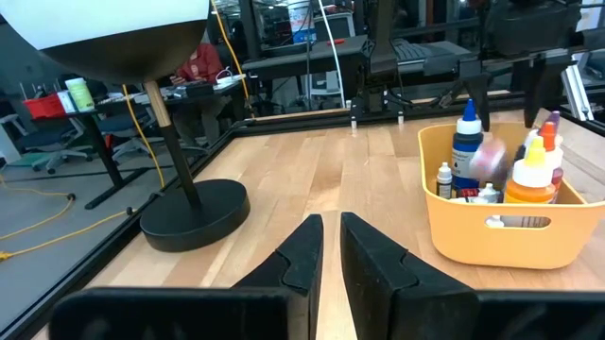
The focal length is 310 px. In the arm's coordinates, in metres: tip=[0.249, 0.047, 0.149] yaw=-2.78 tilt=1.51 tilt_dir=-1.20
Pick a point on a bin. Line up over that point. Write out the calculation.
Bin: pixel (492, 235)
Where the gripper would land: below the image
Offset right in the image ≈ 0.138 m
Offset up in the image ≈ 0.131 m
Image right, in the arm's axes = (cos(yaw), sin(yaw)) = (cos(-2.78), sin(-2.78)) = (-0.935, -0.354)
Image up, in the arm's axes = (-sin(yaw), cos(yaw)) = (0.354, -0.935)
Move = offset right · image right + offset up · image up = 0.138 · (-0.935, -0.354) + 0.131 · (0.354, -0.935) = (-0.083, -0.171) m
Target = tip + move = (0.249, 0.047) + (-0.083, -0.171) = (0.166, -0.124) m
Length of the move = √((-0.083)² + (-0.171)²) = 0.190 m
Lined up to begin with (within 0.02 m)? 0.190 ≥ 0.02, so no
